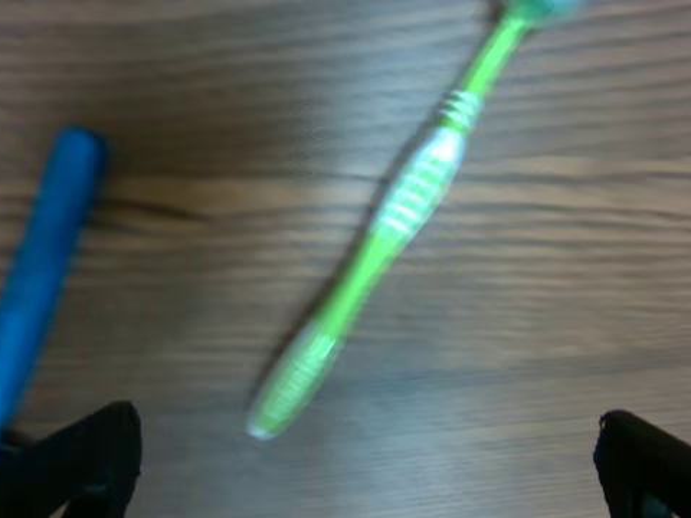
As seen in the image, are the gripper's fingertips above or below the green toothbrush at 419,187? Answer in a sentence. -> The gripper's fingertips appear below the green toothbrush at 419,187 in the image.
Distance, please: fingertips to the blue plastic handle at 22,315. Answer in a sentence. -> Right now, the blue plastic handle at 22,315 is 10.8 centimeters from the gripper tips.
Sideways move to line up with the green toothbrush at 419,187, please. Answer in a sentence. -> Measured sideways from the fingers, the position of the green toothbrush at 419,187 is 1.5 centimeters right.
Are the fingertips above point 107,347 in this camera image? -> No.
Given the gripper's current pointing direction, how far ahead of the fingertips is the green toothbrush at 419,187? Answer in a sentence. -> The fingertips would draw even with the green toothbrush at 419,187 after a forward move of 6.9 centimeters.
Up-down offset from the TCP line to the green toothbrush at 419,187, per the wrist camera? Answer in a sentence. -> In the wrist view, the vertical jog that puts the tool tip in line with the green toothbrush at 419,187 is 2.9 centimeters up.
